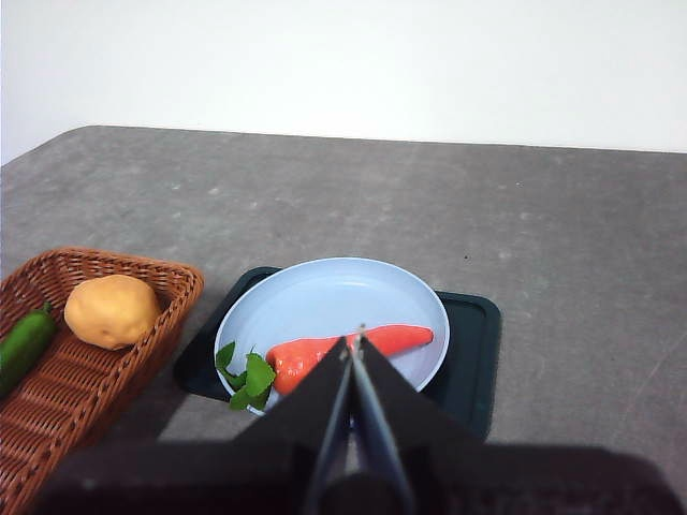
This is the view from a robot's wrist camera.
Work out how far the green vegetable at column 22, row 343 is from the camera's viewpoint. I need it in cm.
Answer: 41.3 cm.
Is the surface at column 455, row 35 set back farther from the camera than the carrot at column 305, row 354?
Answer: Yes.
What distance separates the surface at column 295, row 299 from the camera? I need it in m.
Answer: 0.470 m.
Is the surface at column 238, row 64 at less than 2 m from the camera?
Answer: Yes.
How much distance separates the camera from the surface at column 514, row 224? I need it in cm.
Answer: 56.5 cm.
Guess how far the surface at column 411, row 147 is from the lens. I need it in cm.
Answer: 75.3 cm.
